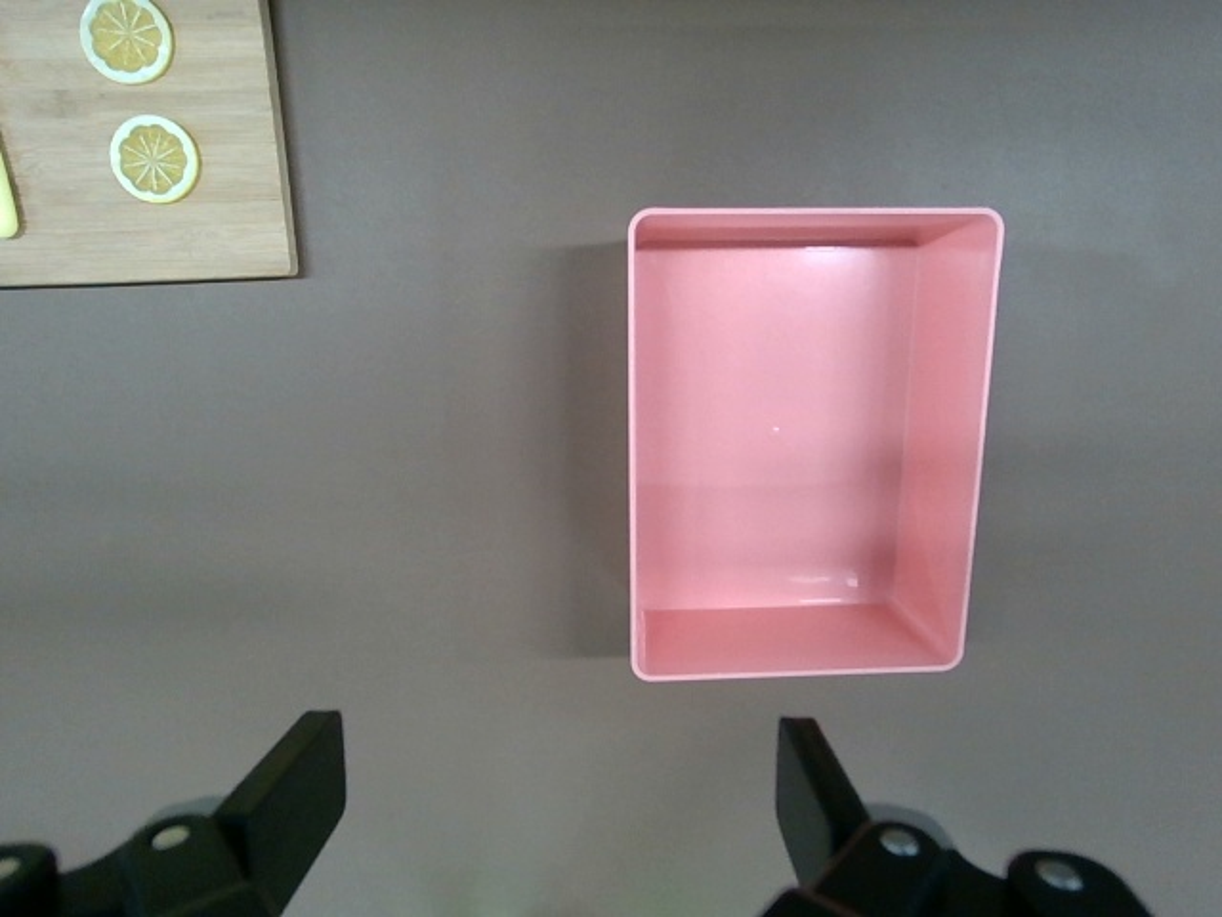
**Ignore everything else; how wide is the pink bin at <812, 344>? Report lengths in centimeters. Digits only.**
25.5

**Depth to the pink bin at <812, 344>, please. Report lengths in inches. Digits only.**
22.8

